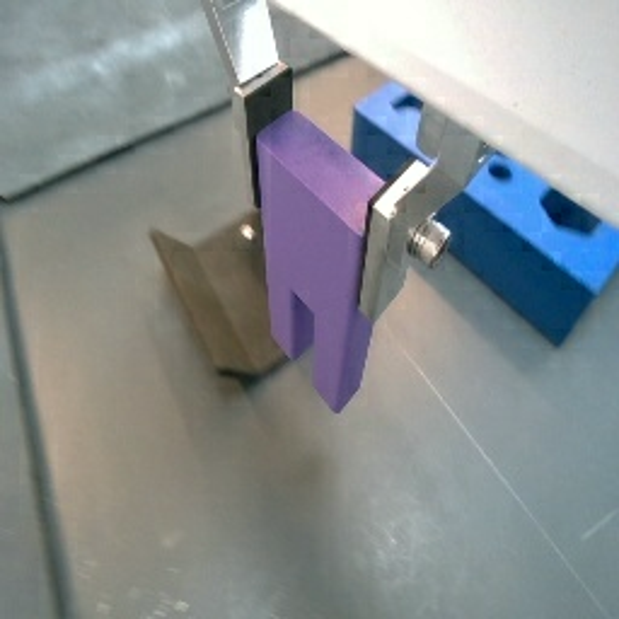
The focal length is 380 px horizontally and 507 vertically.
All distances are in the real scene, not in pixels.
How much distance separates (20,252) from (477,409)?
40.1cm

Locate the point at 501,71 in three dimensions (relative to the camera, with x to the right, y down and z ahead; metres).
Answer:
(0.036, -0.032, 0.068)

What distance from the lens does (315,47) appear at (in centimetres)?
48.8

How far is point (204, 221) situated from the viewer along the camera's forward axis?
0.358m

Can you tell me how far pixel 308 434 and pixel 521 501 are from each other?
13.6cm

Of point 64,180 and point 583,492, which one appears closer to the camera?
point 583,492

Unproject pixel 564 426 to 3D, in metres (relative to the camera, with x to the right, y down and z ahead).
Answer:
(0.178, 0.060, 0.253)

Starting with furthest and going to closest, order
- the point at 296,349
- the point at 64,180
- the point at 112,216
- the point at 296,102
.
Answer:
the point at 296,102, the point at 64,180, the point at 112,216, the point at 296,349

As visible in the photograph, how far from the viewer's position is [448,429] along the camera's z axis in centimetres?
25.5

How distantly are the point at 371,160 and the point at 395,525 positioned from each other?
24.9cm

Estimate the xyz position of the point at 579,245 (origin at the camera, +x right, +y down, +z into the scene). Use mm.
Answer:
(195, -34, 263)

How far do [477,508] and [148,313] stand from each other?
0.859ft

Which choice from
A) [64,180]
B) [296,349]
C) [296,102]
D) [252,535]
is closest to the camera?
[296,349]

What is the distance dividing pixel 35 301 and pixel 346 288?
30.4 cm

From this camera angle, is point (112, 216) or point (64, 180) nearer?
point (112, 216)

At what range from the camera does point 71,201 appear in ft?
1.238

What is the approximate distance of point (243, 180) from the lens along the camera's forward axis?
15.18 inches

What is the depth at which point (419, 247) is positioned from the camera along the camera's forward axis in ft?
0.355

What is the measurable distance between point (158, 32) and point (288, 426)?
369mm

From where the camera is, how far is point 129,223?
0.359 m

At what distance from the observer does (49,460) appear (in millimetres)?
251

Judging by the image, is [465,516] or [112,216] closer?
[465,516]

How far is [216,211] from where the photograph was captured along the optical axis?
1.194ft
